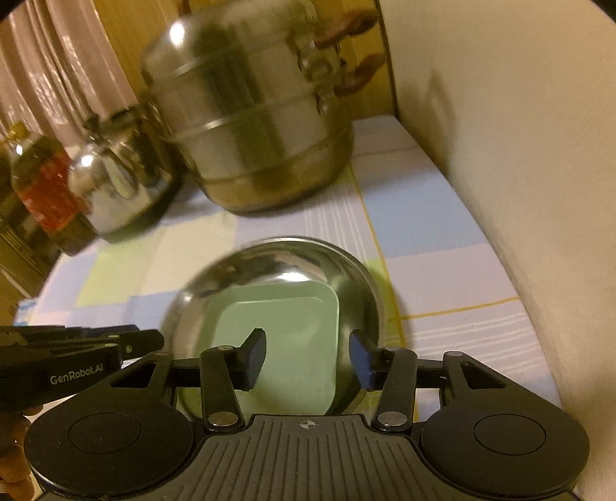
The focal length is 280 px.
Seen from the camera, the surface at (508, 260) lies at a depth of 23.9 cm.
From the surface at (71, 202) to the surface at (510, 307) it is 76.6 cm.
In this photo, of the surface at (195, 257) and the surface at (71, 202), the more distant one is the surface at (71, 202).
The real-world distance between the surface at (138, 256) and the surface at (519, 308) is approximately 52.8 cm.
